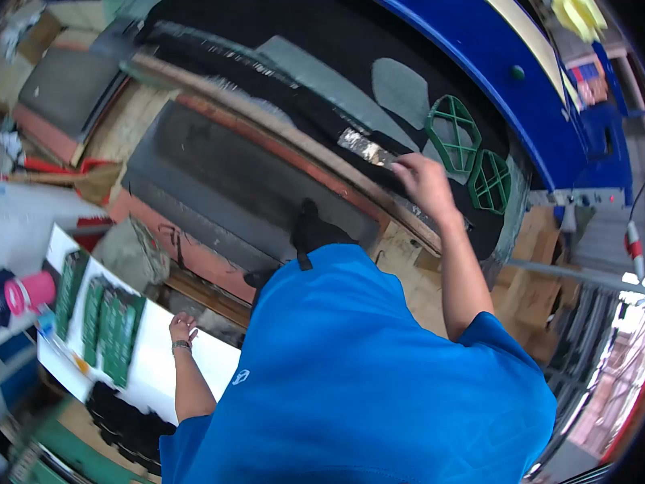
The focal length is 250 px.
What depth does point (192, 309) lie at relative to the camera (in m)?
1.172

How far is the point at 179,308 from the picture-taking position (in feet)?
3.701

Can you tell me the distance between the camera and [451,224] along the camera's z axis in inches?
15.29

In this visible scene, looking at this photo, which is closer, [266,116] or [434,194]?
[434,194]

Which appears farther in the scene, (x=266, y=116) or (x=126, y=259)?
(x=126, y=259)

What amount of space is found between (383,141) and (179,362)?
727 mm

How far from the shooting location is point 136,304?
24.49 inches

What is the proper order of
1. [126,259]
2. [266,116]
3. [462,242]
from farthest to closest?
[126,259]
[266,116]
[462,242]

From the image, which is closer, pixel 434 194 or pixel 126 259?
pixel 434 194

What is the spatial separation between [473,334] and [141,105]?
6.390ft

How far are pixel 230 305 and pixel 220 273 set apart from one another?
0.194 meters

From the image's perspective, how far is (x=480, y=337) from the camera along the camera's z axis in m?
0.269

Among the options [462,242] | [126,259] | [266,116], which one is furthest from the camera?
[126,259]

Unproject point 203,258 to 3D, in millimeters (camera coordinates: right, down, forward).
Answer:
(-682, 93, 1314)

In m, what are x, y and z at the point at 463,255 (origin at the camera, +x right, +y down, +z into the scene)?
(0.241, 0.022, 0.375)

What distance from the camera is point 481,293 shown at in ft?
1.168

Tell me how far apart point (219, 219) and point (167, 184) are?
39.6cm

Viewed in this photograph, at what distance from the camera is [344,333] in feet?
0.821

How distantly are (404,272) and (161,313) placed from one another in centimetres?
155.9

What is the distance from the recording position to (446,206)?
39.5 cm

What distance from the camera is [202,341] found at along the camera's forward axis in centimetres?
73.9

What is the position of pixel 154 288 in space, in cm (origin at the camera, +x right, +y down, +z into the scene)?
(-80.4, 22.5, 97.7)

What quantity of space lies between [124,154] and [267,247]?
1175mm
